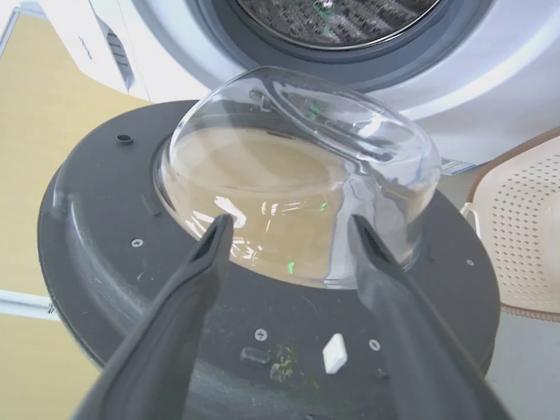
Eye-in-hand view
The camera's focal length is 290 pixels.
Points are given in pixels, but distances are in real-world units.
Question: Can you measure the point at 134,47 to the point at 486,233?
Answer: about 0.623 m

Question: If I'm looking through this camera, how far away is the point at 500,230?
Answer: about 0.480 m

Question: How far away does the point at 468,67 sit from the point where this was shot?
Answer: about 0.368 m

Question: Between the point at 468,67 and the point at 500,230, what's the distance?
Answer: about 0.283 m

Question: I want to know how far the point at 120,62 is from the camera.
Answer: about 0.457 m

